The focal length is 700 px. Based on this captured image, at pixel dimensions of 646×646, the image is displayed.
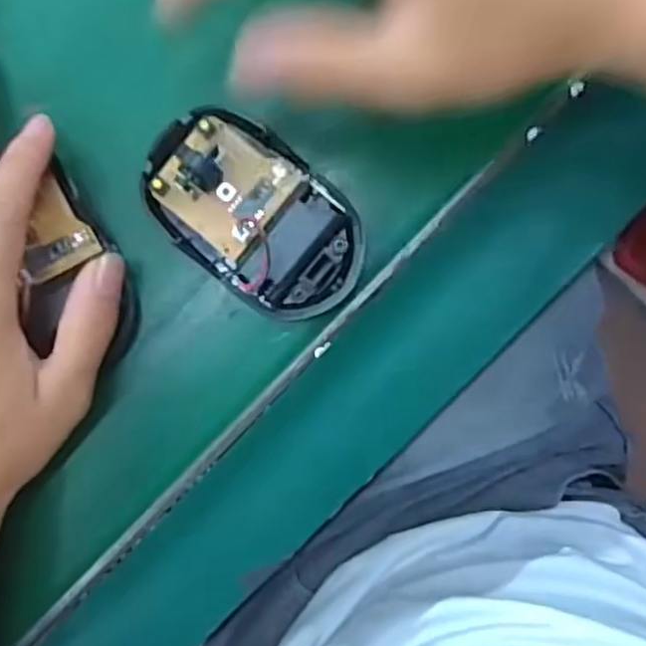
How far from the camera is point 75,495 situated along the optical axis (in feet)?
1.016

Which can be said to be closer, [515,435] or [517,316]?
[517,316]

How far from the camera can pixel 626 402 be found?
106.4cm

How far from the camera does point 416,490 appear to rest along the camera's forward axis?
0.457 meters

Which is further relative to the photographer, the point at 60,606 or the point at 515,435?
the point at 515,435

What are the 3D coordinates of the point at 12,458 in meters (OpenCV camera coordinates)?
(-0.121, 0.053, 0.263)

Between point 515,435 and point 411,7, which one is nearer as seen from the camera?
point 411,7

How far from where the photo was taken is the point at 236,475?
11.34 inches

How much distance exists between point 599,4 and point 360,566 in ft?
1.091

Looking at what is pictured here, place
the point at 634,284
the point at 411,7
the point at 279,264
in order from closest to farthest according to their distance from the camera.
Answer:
the point at 411,7
the point at 279,264
the point at 634,284

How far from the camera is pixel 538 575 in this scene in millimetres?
383

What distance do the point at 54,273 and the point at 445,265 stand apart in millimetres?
164

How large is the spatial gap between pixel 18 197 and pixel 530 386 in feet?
1.119

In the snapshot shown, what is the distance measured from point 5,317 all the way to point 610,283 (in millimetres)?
953

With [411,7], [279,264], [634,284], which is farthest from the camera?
[634,284]

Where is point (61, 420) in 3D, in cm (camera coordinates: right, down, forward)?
(-10.5, 3.9, 27.1)

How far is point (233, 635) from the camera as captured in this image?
0.469 metres

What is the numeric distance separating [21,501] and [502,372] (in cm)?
31.5

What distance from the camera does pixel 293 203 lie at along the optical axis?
283 millimetres

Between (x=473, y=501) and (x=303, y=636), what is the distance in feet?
0.445

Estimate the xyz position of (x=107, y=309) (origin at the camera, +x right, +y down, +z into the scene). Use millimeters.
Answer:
(-86, -5, 273)

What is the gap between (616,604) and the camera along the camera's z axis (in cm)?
36.9

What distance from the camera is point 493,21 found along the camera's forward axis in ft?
0.687
